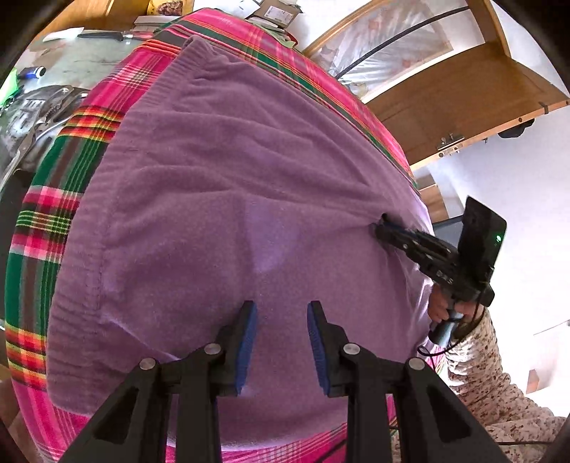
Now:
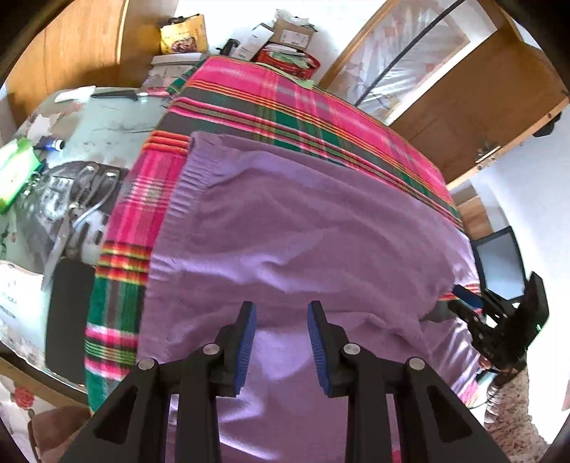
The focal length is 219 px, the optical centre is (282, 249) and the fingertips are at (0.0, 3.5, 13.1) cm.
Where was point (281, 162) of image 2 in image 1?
[265, 78]
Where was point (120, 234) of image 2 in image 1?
[97, 100]
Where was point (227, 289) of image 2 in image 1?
[204, 149]
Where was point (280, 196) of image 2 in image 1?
[261, 100]
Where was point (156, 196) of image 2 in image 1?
[140, 79]
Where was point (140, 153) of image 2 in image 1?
[131, 52]
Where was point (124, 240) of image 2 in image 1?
[99, 105]
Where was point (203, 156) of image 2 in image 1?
[196, 54]
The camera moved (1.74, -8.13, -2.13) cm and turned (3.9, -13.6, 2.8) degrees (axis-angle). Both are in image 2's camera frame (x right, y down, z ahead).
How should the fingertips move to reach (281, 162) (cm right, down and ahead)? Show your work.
In image 1: (265, 78)
Lens distortion: too large to triangulate
Depth by eye: about 21.6 cm
Right of the camera: about -0.2 cm
Down from the camera: about -9.2 cm
From the fingertips = (right, down, depth) - fingertips = (-0.2, -9.2, 21.6) - (0.0, 3.5, 13.1) = (-0.2, -12.7, 8.5) cm
If I closed now, would that point be between the fingertips? no
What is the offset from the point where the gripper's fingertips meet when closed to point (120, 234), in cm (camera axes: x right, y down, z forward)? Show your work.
In image 1: (97, 100)
Lens distortion: too large to triangulate
Depth by eye: about 14.2 cm
Right of the camera: about -13.2 cm
Down from the camera: about -1.3 cm
From the fingertips = (right, down, depth) - fingertips = (-13.2, -1.3, 14.2) - (0.0, 3.5, 13.1) = (-13.2, -4.8, 1.1) cm
If I closed now, would that point be between the fingertips? no
